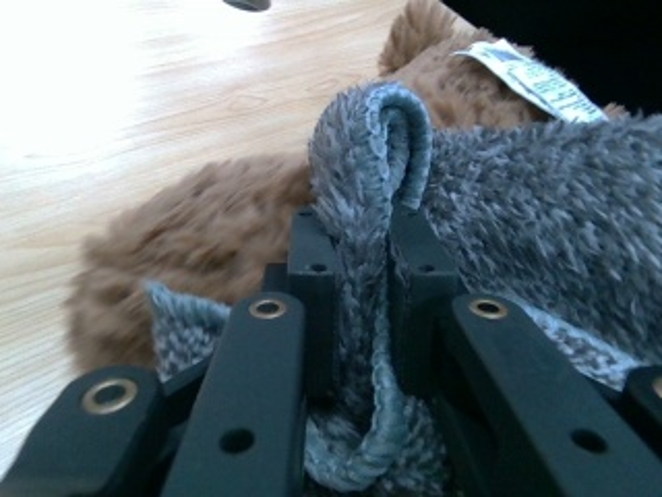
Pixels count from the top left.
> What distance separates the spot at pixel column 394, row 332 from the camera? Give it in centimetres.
9 cm
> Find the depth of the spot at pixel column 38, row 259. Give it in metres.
0.21 m
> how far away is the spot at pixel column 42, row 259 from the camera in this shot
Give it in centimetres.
21 cm
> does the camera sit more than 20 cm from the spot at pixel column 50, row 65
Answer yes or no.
Yes
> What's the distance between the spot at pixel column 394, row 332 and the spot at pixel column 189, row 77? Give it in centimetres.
29 cm
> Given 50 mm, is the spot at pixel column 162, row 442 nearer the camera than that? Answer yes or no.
No
